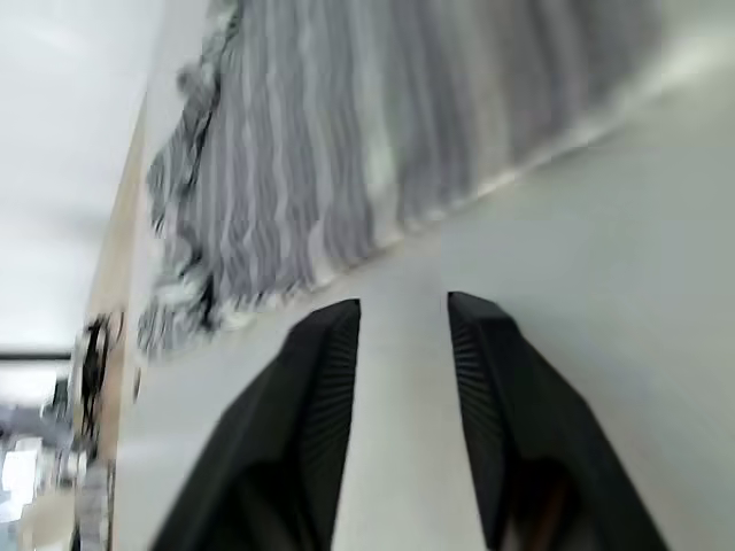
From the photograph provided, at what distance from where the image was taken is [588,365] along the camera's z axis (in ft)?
0.302

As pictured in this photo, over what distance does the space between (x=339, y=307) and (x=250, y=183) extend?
0.575ft

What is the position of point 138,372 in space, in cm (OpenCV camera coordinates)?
(-28.8, 9.3, 41.2)

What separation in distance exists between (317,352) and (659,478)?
0.086 meters

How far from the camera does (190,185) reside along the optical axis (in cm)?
32.0

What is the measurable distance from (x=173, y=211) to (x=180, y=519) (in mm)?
365

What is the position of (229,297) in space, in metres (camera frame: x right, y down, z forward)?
(-0.104, 0.002, 0.236)

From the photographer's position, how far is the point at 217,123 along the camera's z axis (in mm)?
289

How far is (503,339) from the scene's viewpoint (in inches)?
2.66

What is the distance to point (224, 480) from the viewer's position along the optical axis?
4.9 centimetres

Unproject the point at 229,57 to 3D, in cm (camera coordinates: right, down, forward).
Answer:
(-12.4, -19.3, 28.3)

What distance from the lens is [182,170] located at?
0.342 meters

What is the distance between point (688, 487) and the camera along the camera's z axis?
0.078 m

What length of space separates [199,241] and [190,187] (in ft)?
0.220

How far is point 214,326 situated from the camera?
254 mm

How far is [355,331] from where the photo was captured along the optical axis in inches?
3.40
